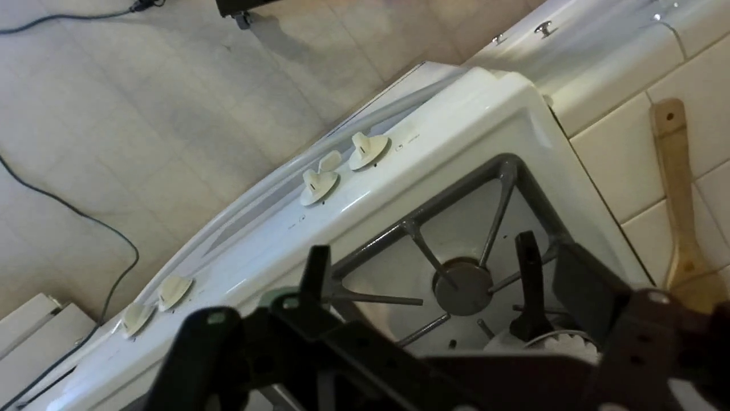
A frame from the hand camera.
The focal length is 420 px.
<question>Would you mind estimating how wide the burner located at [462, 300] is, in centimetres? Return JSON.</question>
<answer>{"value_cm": 6.8}</answer>
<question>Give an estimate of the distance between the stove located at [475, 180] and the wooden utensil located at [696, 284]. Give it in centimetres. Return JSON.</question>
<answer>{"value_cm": 27.6}</answer>
